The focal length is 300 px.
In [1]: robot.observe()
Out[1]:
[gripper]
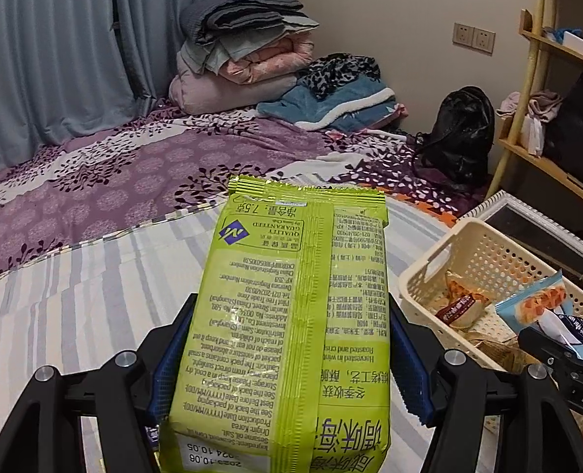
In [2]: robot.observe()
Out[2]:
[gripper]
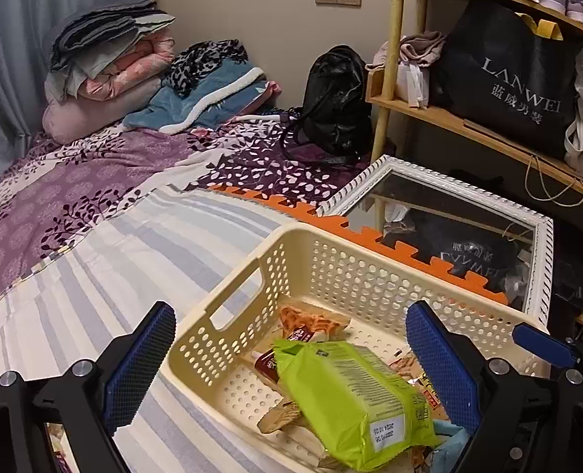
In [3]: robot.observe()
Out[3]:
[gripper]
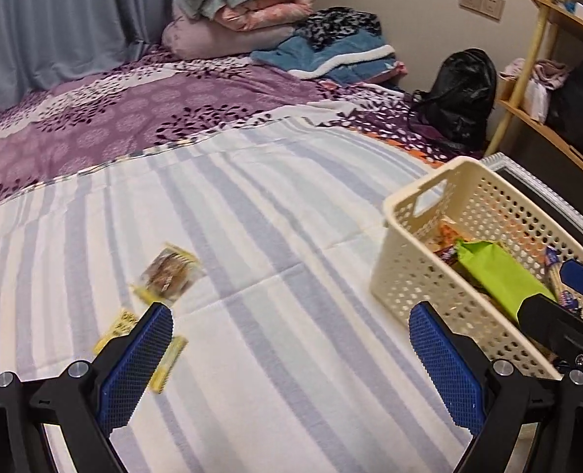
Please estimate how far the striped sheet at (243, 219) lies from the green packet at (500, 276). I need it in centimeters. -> Around 28.7 centimeters, point to point.
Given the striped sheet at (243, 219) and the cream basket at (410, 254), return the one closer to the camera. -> Closer: the cream basket
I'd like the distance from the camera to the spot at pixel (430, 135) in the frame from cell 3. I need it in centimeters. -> The spot at pixel (430, 135) in the frame from cell 3 sits about 80.1 centimeters away.
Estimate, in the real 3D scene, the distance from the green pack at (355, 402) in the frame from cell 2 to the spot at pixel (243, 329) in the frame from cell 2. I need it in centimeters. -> Approximately 14.4 centimeters.
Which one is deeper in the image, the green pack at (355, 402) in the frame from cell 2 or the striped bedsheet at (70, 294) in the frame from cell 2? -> The striped bedsheet is the more distant one.
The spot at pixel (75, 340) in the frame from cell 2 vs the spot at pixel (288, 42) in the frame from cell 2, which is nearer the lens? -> The spot at pixel (75, 340) in the frame from cell 2 sits closer.
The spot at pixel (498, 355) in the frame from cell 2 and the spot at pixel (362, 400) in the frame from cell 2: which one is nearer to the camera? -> It's the spot at pixel (362, 400) in the frame from cell 2.
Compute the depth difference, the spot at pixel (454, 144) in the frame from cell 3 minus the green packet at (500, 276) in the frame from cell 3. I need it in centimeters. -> Approximately 52.0 centimeters.
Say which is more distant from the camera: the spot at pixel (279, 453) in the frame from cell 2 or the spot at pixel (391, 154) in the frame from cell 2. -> My answer is the spot at pixel (391, 154) in the frame from cell 2.
